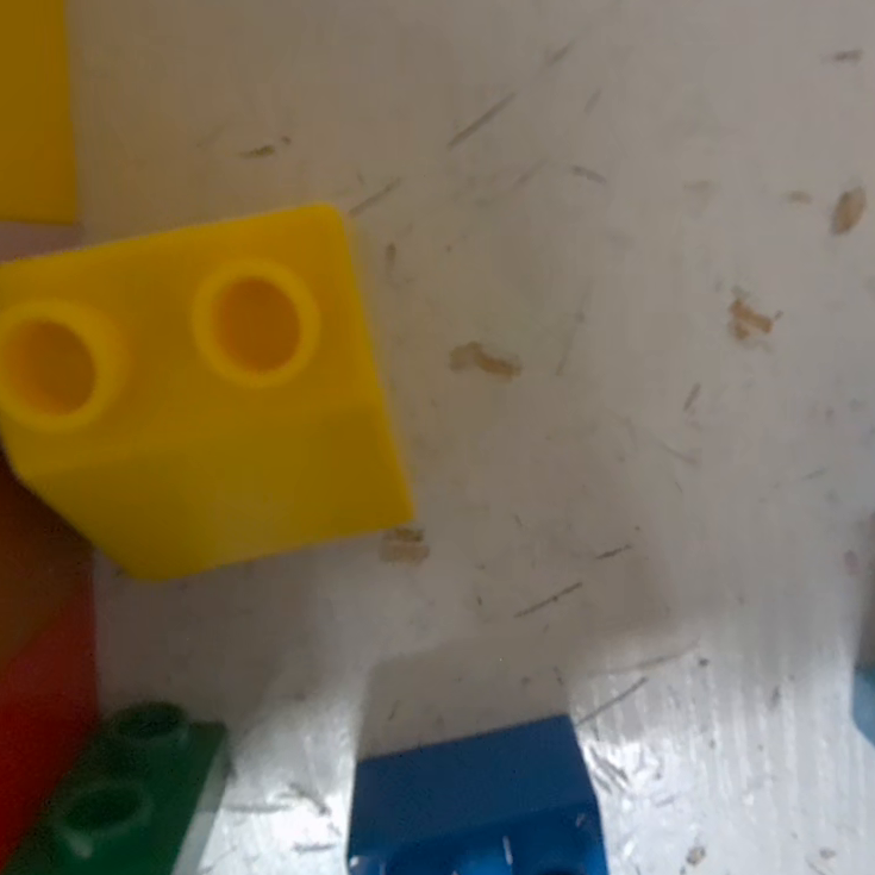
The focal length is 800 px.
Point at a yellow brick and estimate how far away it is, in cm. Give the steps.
Location: (176, 369)
Edges: (2, 440), (374, 354)
Span in the image = √((374 - 2)² + (440 - 354)²) = 382 px
Actual span ≈ 3.2 cm
Depth = focal length × actual span / span in the image = 800 × 3.2 / 382 = 6.7 cm
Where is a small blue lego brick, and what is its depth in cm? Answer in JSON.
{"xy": [477, 866], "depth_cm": 8.7}
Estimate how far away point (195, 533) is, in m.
0.082
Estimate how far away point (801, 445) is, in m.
0.107
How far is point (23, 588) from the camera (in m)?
0.082
